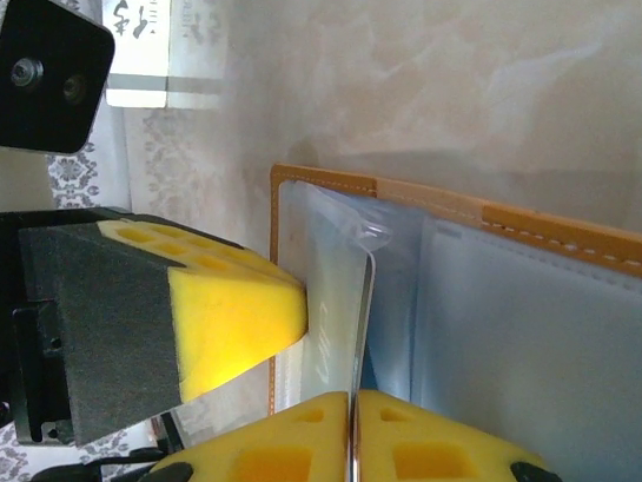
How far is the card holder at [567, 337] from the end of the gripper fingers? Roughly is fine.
0.04 meters
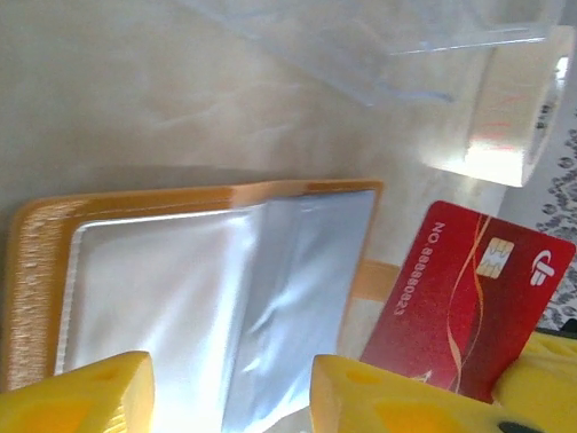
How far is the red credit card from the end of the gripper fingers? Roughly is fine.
0.08 meters
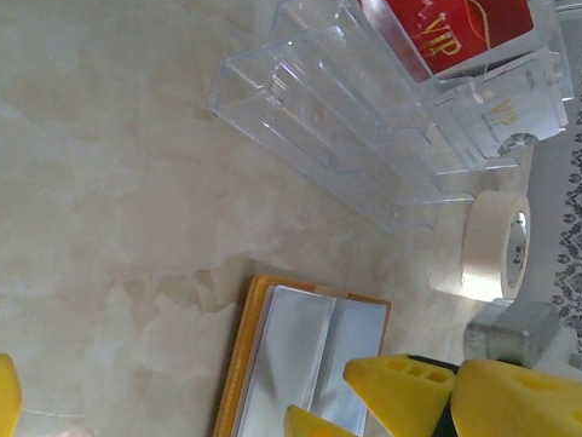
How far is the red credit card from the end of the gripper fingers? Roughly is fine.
0.18 meters
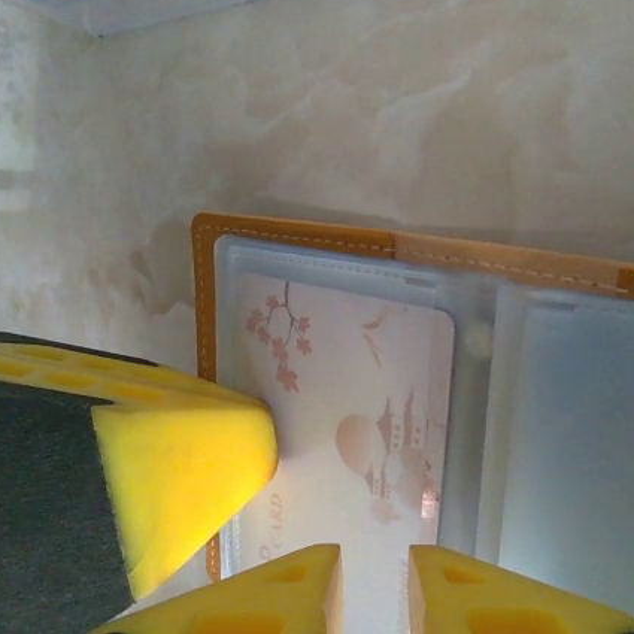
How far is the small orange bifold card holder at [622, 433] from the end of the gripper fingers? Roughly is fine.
0.04 meters
